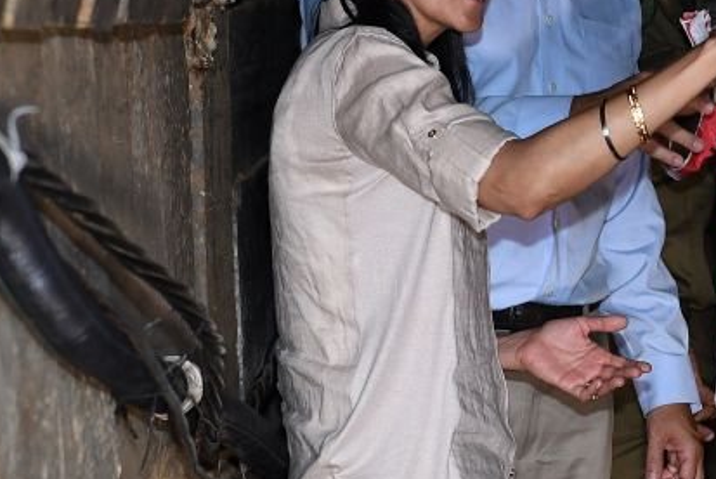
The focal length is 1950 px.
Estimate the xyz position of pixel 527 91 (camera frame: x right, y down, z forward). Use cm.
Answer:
(42, -36, 476)

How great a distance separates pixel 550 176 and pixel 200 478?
111 cm

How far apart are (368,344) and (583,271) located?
1035 millimetres

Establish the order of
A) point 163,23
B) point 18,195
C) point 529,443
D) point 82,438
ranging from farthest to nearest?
point 529,443 > point 163,23 > point 82,438 > point 18,195

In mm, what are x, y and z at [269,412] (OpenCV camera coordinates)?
(-227, 445, 5067)

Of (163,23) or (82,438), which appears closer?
(82,438)

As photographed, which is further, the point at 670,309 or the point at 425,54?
the point at 670,309

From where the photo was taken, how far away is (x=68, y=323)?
2851 mm

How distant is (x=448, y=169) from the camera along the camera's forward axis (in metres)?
3.20

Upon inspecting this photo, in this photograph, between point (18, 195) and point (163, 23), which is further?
point (163, 23)

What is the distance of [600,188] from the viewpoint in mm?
4604

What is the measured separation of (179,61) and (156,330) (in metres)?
0.84

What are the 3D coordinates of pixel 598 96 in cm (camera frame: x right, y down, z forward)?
(56, -33, 447)

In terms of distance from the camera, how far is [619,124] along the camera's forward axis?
9.94 feet

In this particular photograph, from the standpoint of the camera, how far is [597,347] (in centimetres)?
422

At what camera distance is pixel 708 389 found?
17.6 ft

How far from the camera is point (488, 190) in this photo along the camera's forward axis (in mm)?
3143

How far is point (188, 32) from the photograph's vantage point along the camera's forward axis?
4167 mm

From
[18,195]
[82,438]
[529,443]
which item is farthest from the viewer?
[529,443]

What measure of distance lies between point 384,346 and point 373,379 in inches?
2.6

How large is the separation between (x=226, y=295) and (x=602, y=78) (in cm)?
110

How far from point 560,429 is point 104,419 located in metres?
1.64

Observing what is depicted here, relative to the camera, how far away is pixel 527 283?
4.53 m
